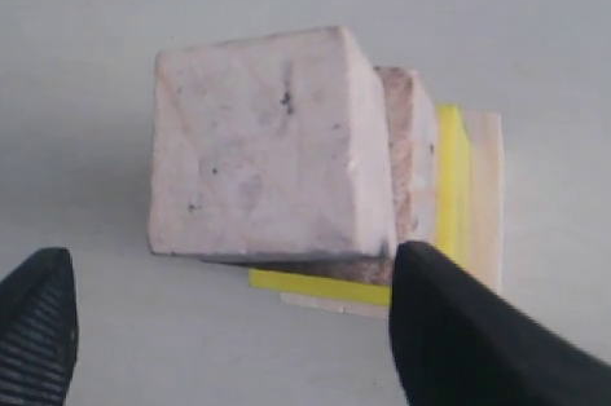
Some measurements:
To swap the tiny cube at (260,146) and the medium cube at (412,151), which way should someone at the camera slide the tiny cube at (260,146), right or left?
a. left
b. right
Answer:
b. right
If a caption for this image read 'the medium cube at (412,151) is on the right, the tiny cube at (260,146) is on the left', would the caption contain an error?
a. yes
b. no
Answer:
b. no
